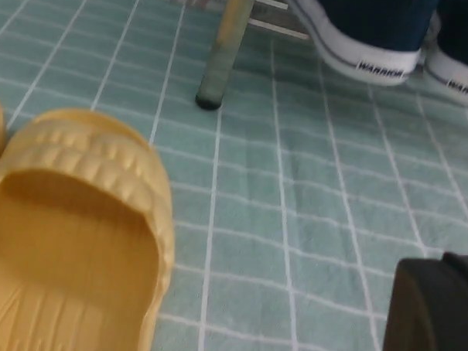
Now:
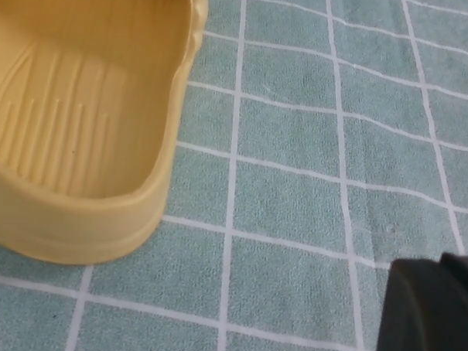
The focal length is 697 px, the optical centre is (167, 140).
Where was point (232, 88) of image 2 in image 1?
[197, 320]
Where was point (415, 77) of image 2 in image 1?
[363, 306]
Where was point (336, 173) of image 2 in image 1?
out of view
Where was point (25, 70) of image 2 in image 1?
[13, 312]
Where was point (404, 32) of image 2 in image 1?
[353, 261]
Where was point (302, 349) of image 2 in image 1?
out of view
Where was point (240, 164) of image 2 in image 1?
out of view
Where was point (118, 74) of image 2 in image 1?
[95, 314]
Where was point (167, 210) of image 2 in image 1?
out of view
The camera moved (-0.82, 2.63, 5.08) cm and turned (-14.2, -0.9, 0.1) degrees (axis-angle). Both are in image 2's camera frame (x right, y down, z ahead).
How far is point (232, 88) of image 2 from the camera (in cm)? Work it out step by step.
In image 1: (197, 320)
Lens distortion: small
Corrected for the turn = (197, 320) rotated by (14.2, 0.9, -0.1) degrees = (207, 143)
Disparity in y = 143 − 88 = 55 px
Pixels from centre = 143 − 140 = 3 px
Depth = (focal length × move down − pixels from centre × move ahead) / disparity = (697 × 2.63 − 3 × 5.08) / 55 = (1833.11 − 15.24) / 55 = 1817.87 / 55 = 33.1 cm
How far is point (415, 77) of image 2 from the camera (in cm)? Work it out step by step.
In image 1: (363, 306)
Lens distortion: small
Corrected for the turn = (363, 306) rotated by (14.2, 0.9, -0.1) degrees = (370, 130)
Disparity in y = 130 − 77 = 53 px
Pixels from centre = 130 − 140 = -10 px
Depth = (focal length × move down − pixels from centre × move ahead) / disparity = (697 × 2.63 − (-10) × 5.08) / 53 = (1833.11 − (-50.8)) / 53 = 1883.91 / 53 = 35.5 cm
